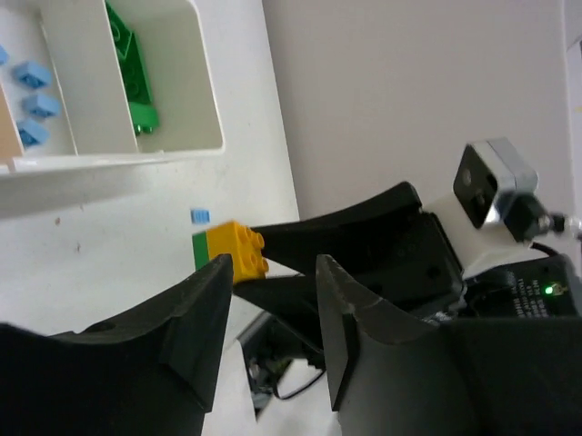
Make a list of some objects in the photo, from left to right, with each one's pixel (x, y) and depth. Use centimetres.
1. light blue toy block: [32, 74]; 24.4 cm
2. light blue toy block: [32, 133]; 24.1 cm
3. light blue toy block: [42, 105]; 24.9 cm
4. white divided bin: [72, 38]; 26.4 cm
5. green toy block: [122, 34]; 29.6 cm
6. green toy block: [136, 83]; 33.1 cm
7. green toy block: [145, 117]; 32.2 cm
8. green toy block: [199, 241]; 21.3 cm
9. light blue toy block: [201, 216]; 44.6 cm

